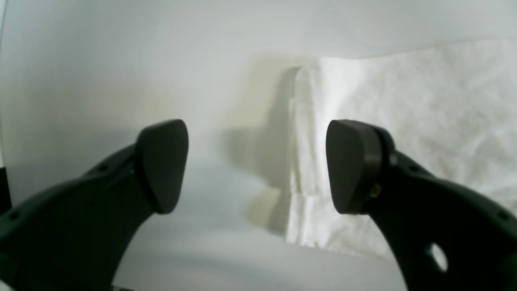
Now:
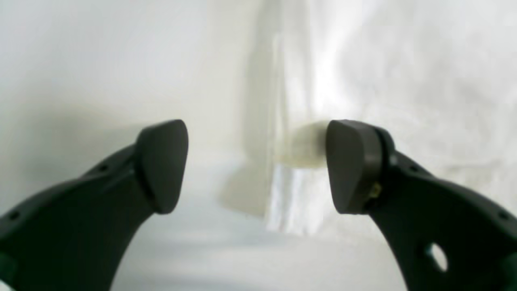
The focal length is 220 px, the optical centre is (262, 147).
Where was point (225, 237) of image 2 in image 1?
[249, 249]
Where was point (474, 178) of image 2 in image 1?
hidden
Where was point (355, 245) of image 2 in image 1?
[356, 260]
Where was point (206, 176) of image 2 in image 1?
[236, 197]
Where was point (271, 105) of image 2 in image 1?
[291, 144]
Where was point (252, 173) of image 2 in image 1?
[273, 197]
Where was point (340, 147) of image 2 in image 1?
on the gripper
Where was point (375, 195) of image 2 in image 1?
on the gripper
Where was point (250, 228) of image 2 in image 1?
[270, 242]
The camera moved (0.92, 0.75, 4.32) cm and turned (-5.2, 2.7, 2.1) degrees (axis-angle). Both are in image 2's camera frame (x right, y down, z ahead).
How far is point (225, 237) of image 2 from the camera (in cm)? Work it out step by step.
In image 1: (249, 249)
Lens distortion: small
With the camera's turn undone = (249, 249) rotated by (5.2, -2.7, -2.1) degrees = (242, 227)
Parallax in x = 242 − 225 = 17 px
Pixels from centre = 242 − 262 = -20 px
Depth = (focal length × move right − pixels from centre × move ahead) / parallax = (220 × 0.92 − (-20) × 4.32) / 17 = (202.4 − (-86.4)) / 17 = 288.8 / 17 = 17.0 cm
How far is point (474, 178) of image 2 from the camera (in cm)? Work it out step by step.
In image 1: hidden, so can't triangulate
Estimated depth ≈ 12.5 cm
